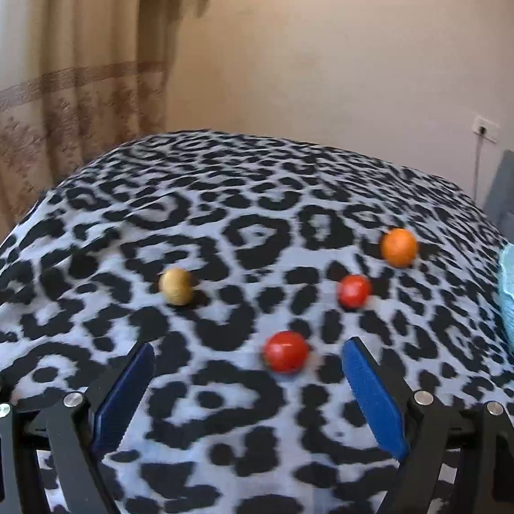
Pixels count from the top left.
Input: If the picture were flipped upside down, would the smaller orange seen at (400, 247) be below the smaller red tomato seen at (287, 348)?
Output: Yes
Input: If you tore the picture into two strips with a vertical tear separating the smaller red tomato seen at (287, 348) from the smaller orange seen at (400, 247), which strip would the smaller orange seen at (400, 247) be on, the right or left strip?
Output: Right
Input: Which direction would be a mistaken instruction for sliding from the smaller red tomato seen at (287, 348) over to the smaller orange seen at (400, 247) in this image, right or left?
Output: Left
Input: Turn the image a quarter turn anticlockwise: which of the smaller orange seen at (400, 247) or the smaller red tomato seen at (287, 348) is then nearer the left-hand edge?
Output: The smaller orange
Input: A shout from the camera bounces off each object. Which of the smaller orange seen at (400, 247) or the smaller red tomato seen at (287, 348) sends its echo back quicker?
Output: The smaller red tomato
